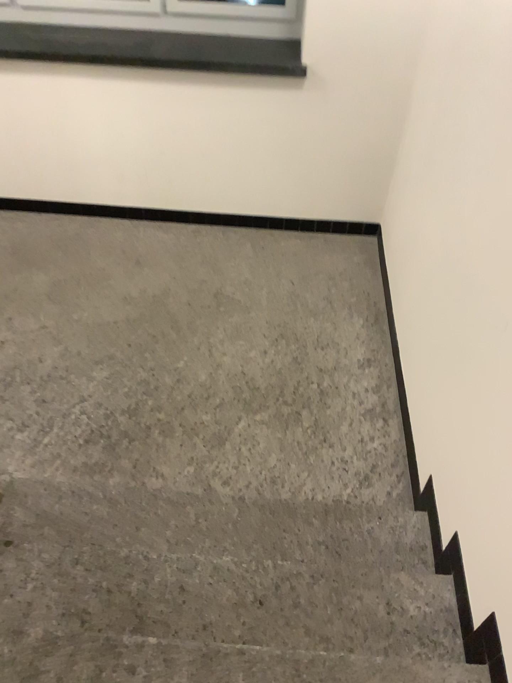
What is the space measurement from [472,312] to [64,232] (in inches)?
103

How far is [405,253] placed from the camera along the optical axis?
268 cm

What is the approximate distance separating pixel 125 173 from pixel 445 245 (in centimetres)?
205

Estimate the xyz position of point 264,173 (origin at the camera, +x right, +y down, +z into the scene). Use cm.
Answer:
(5, -94, 330)

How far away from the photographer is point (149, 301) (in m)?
3.10

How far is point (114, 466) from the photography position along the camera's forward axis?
2336 millimetres

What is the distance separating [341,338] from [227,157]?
1247 millimetres

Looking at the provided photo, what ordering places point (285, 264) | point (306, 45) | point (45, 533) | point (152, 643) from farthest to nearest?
point (285, 264), point (306, 45), point (45, 533), point (152, 643)

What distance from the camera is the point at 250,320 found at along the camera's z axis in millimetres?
3016

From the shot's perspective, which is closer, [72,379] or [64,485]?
[64,485]

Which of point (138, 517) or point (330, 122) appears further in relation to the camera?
point (330, 122)

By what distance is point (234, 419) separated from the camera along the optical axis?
2557 millimetres

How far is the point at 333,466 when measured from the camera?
7.80ft

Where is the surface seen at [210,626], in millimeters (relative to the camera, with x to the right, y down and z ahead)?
(-123, 812, 1565)

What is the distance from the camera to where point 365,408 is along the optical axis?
2623 millimetres

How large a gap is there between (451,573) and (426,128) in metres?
1.81

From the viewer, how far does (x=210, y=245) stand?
344 cm

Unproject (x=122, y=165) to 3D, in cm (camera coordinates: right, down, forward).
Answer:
(-78, -100, 333)

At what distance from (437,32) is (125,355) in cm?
202

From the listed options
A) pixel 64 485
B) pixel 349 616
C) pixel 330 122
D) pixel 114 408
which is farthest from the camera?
pixel 330 122

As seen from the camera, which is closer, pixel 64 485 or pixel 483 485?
pixel 483 485

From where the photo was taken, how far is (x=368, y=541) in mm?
1992

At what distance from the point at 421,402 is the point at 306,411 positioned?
21.3 inches
